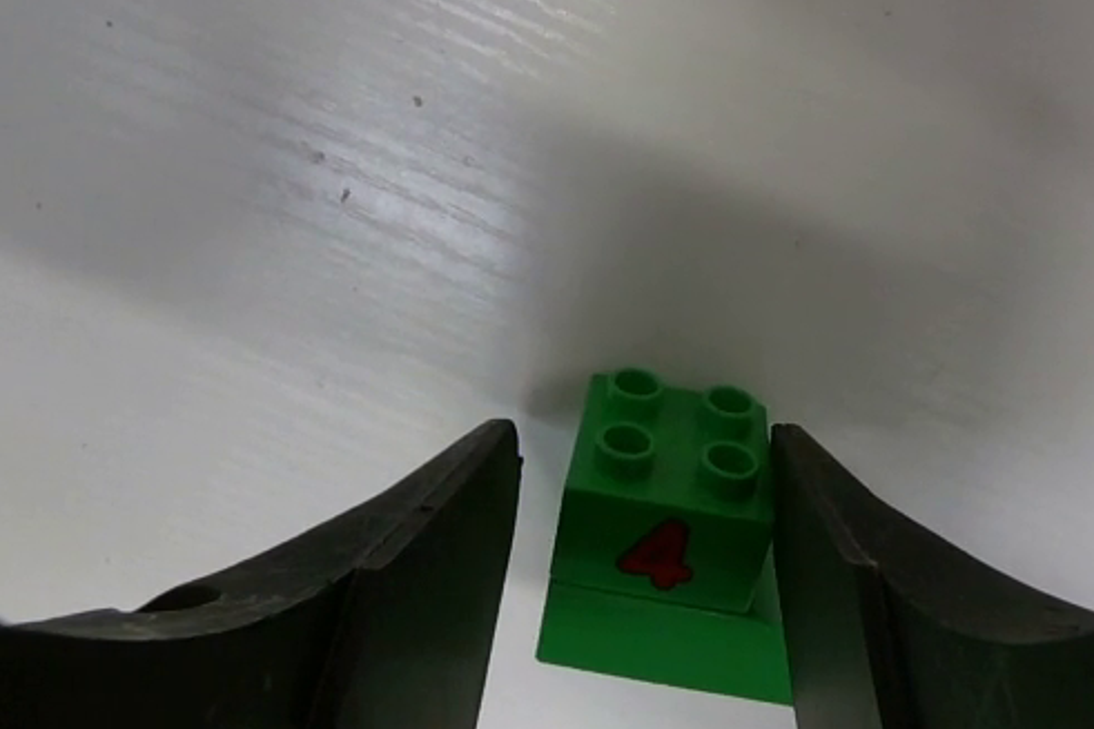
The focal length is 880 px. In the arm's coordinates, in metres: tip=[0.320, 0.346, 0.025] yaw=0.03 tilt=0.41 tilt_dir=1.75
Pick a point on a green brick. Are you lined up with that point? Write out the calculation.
Green brick: pixel (667, 502)
Going straight down, the gripper lands at: (640, 442)
Error right in the picture ≈ 0.007 m
Error up in the picture ≈ 0.005 m (as if seen from straight overhead; perspective puts the point's pixel below the landing spot)
Picture right, in the arm's axes = (cos(yaw), sin(yaw)) = (cos(0.03), sin(0.03)) = (1.000, 0.030)
Picture up, in the arm's axes = (-sin(yaw), cos(yaw)) = (-0.030, 1.000)
Move = error right · picture right + error up · picture up = 0.007 · (1.000, 0.030) + 0.005 · (-0.030, 1.000) = (0.007, 0.005) m
Target = tip + move = (0.320, 0.346) + (0.007, 0.005) = (0.327, 0.351) m
Length of the move = √(0.007² + 0.005²) = 0.009 m
Lined up (within 0.02 m)? 0.009 < 0.02, so yes
